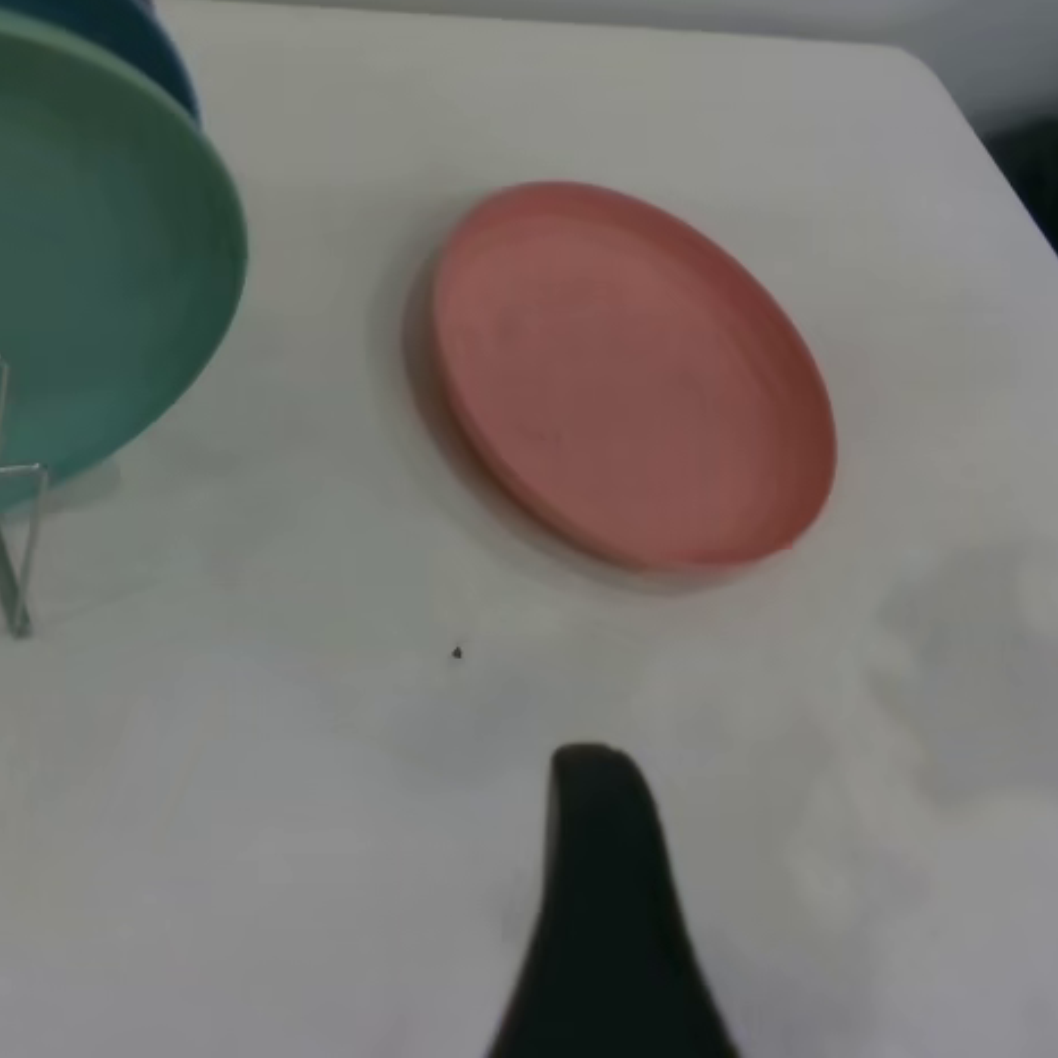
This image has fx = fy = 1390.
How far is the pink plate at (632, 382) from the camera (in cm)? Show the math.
Real size ≈ 19.5 cm
Edge pixels: (466, 219), (790, 543)
Size in the image = sqrt((790 - 466)^2 + (543 - 219)^2) = 458 px
Depth = focal length * real size / size in the image = 1390 * 19.5 / 458 = 59.2 cm
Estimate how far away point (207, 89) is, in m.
0.604
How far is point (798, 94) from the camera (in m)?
0.798
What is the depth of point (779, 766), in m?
0.545
